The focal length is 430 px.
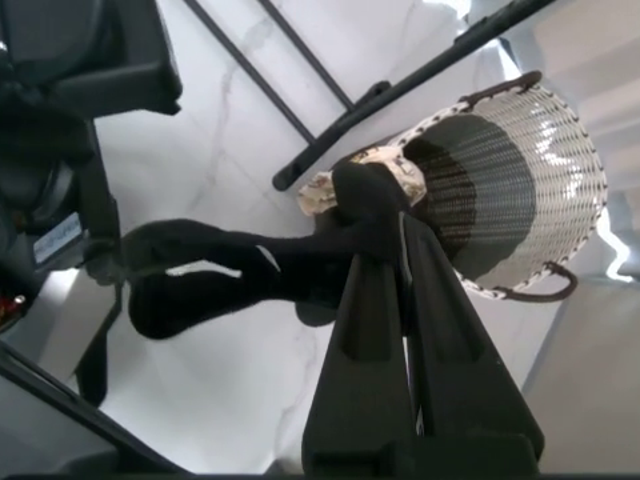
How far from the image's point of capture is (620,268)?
146.1 centimetres

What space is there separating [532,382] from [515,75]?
94.5 cm

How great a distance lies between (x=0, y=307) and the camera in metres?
0.65

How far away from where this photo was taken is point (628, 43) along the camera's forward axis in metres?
1.00

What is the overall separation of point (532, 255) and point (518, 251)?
2.34 inches

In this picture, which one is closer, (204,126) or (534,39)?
(204,126)

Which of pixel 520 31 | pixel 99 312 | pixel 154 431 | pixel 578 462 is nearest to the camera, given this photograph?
pixel 99 312

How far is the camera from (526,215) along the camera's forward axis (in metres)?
0.91

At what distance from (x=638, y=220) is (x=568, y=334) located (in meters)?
0.46

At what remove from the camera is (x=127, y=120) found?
0.87m

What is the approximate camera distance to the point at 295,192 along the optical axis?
996 mm

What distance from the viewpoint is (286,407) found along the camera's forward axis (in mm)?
956

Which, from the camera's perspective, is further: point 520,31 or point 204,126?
point 520,31

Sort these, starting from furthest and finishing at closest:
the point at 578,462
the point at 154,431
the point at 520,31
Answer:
the point at 520,31, the point at 578,462, the point at 154,431

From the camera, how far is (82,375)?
60.1 centimetres

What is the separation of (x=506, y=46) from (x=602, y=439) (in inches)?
44.00

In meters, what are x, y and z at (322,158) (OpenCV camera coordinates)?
(0.006, -0.193, 1.019)

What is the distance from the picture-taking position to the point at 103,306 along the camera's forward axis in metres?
0.61

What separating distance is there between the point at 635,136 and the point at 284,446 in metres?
1.24

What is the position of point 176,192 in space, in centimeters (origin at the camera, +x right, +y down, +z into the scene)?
(-28.4, -9.5, 88.9)

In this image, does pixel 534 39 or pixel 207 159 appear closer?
pixel 207 159

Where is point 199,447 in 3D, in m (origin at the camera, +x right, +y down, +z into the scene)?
(-0.239, 0.415, 0.879)

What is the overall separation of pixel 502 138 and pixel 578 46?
508mm
